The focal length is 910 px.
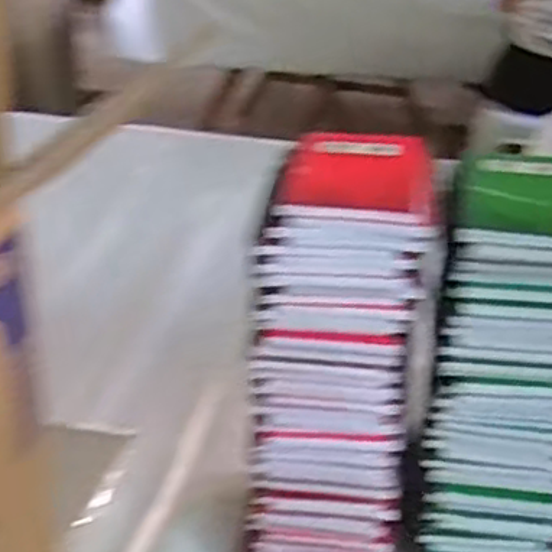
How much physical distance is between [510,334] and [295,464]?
0.536ft

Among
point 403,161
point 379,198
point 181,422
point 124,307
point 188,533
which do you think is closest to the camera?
point 379,198

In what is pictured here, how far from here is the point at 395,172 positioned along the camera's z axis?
1.843 ft

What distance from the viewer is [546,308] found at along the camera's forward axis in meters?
0.520

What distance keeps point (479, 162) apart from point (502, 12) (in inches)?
83.83

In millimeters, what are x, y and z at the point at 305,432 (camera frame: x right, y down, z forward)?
(19, 99, 579)

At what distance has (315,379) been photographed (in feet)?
1.865

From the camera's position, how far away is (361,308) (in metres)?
0.541

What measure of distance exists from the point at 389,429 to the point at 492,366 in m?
0.077

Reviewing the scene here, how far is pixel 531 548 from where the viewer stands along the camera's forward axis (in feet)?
2.018

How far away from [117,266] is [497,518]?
23.83 inches

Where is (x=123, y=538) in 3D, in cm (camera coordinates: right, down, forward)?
(-10.6, 18.5, 66.6)

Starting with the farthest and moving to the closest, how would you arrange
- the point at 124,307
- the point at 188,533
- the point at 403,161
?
1. the point at 124,307
2. the point at 188,533
3. the point at 403,161

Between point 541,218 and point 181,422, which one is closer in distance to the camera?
point 541,218

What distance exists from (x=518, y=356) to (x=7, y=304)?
28.9 cm

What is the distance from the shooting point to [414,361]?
1.830 feet

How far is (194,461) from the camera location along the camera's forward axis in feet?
2.411

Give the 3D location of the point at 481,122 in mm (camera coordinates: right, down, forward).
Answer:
(566, -423, 2450)

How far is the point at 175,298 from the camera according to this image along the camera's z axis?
1.021 meters

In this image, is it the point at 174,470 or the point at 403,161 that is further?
the point at 174,470

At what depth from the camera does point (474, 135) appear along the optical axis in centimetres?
251.4

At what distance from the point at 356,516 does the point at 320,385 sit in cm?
9.9

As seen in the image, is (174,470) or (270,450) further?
(174,470)
